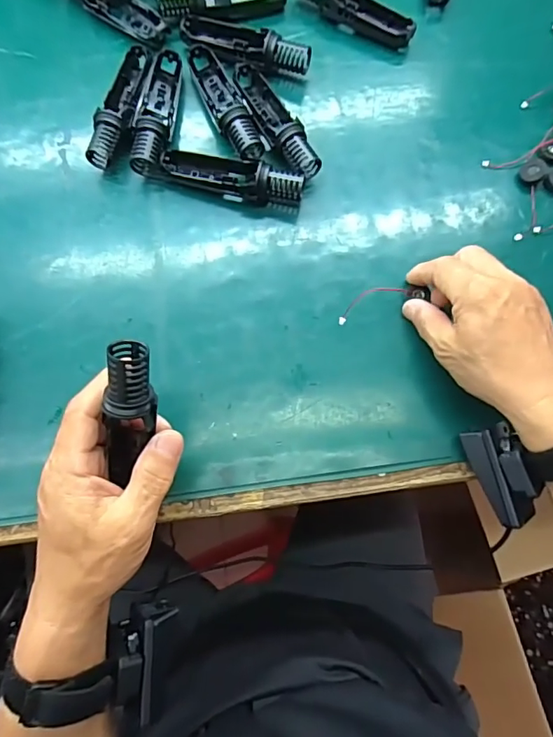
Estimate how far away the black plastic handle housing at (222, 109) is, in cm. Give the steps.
Opposite edges: (193, 46), (257, 160)
Real size ≈ 11.5 cm
Size in the image = √((257 − 193)² + (160 − 46)²) = 131 px
Focal length ≈ 490 px
Depth = focal length × real size / size in the image = 490 × 11.5 / 131 = 43.0 cm
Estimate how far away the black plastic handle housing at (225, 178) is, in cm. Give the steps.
Opposite edges: (148, 169), (303, 191)
Real size ≈ 13.3 cm
Size in the image = √((303 − 148)² + (191 − 169)²) = 157 px
Depth = focal length × real size / size in the image = 490 × 13.3 / 157 = 41.5 cm
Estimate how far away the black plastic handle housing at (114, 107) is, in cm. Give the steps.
Opposite edges: (148, 50), (89, 162)
Real size ≈ 11.2 cm
Size in the image = √((148 − 89)² + (162 − 50)²) = 127 px
Depth = focal length × real size / size in the image = 490 × 11.2 / 127 = 43.2 cm
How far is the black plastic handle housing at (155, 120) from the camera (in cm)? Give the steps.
Opposite edges: (166, 49), (144, 175)
Real size ≈ 11.3 cm
Size in the image = √((166 − 144)² + (175 − 49)²) = 128 px
Depth = focal length × real size / size in the image = 490 × 11.3 / 128 = 43.3 cm
